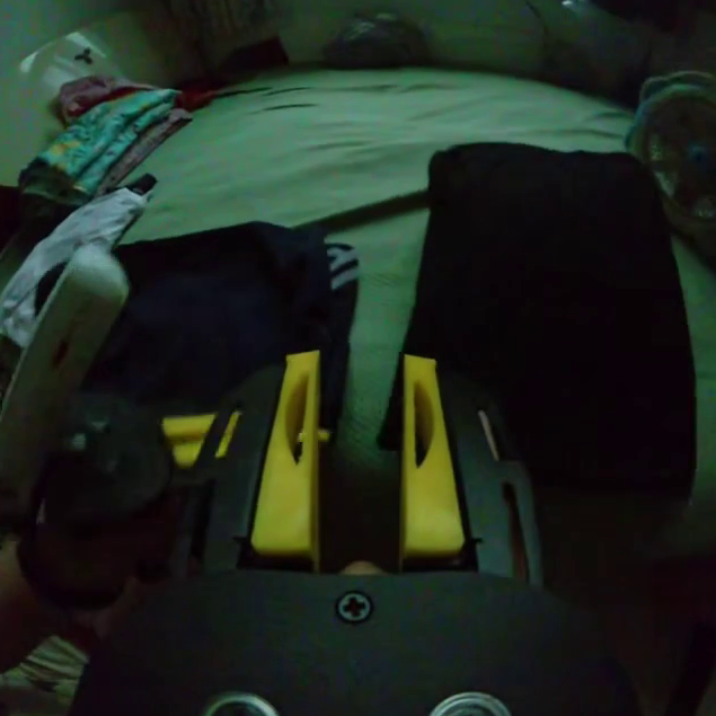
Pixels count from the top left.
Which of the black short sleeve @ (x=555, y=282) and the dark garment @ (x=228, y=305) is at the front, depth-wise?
Looks like the black short sleeve.
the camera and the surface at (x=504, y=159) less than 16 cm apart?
no
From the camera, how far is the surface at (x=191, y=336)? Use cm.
36.9 cm.
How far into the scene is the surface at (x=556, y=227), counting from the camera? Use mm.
The surface at (x=556, y=227) sits about 228 mm away.
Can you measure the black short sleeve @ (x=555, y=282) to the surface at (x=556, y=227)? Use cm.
Around 6.1 cm.
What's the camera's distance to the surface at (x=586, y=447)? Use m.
It's 0.179 m away.
